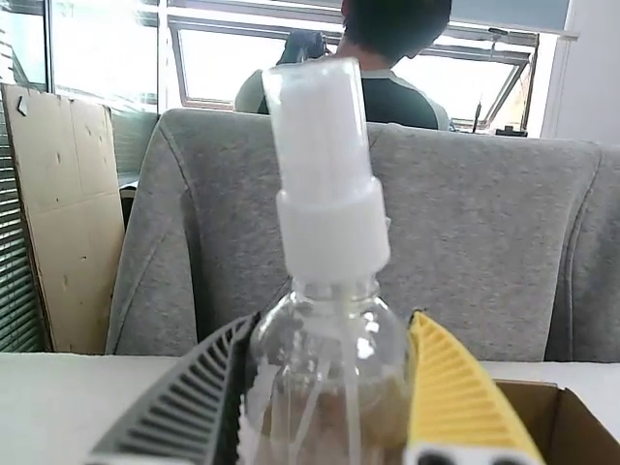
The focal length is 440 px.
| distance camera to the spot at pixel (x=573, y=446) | 21.4 centimeters |
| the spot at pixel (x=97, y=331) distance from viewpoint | 118.6 centimeters |
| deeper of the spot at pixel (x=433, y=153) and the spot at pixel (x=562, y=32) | the spot at pixel (x=562, y=32) |
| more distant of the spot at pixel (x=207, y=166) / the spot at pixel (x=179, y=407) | the spot at pixel (x=207, y=166) |
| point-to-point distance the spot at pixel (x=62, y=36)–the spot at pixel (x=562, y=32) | 228.4 centimeters |
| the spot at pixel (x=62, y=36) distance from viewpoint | 153.1 centimeters |
